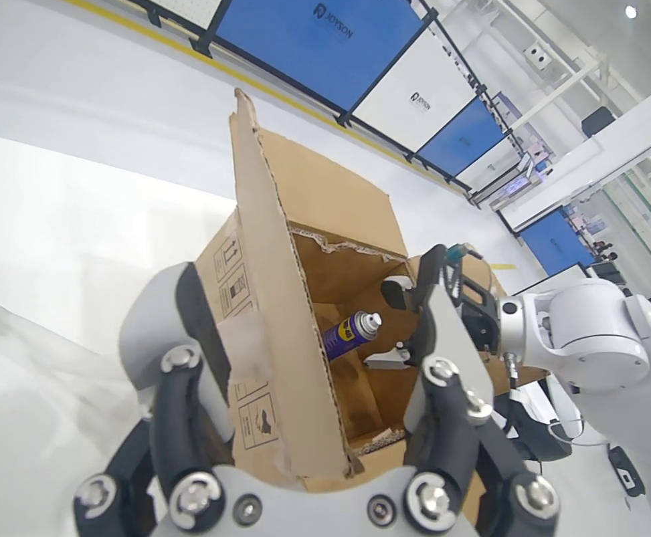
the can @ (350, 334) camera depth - 1.5 ft
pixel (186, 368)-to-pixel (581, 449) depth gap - 9.3 ft
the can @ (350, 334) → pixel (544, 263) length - 21.0 ft
